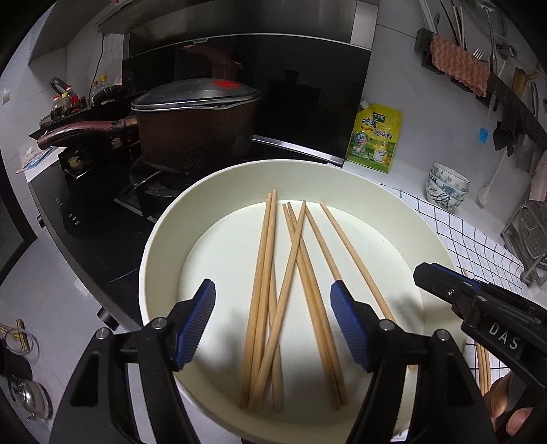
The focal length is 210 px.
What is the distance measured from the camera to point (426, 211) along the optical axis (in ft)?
1.185

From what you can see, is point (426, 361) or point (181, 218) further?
point (181, 218)

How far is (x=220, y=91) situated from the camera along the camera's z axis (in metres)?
0.204

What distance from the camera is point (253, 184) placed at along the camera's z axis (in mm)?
251

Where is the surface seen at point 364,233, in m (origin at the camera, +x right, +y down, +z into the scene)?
(0.119, 0.006, 0.257)

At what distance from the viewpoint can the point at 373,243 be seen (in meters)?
0.246

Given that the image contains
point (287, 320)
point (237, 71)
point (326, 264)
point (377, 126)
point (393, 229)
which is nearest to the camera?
point (287, 320)

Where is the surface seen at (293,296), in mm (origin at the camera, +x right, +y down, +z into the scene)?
(18, 61, 182)

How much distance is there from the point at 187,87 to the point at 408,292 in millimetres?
359

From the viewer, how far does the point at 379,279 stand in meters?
0.207

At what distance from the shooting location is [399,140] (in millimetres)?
450

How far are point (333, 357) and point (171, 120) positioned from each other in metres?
0.285

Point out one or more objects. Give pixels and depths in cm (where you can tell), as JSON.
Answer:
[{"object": "cream round basin", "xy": [164, 232], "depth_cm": 15.4}, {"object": "cloth", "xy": [458, 65]}, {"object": "dark lidded pot", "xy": [195, 126], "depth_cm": 20.9}]

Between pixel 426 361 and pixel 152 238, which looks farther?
pixel 152 238

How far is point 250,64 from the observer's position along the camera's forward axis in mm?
400

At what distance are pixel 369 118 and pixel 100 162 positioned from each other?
27.69 inches

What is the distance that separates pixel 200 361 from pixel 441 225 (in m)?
0.477

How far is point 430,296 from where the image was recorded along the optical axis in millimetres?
175
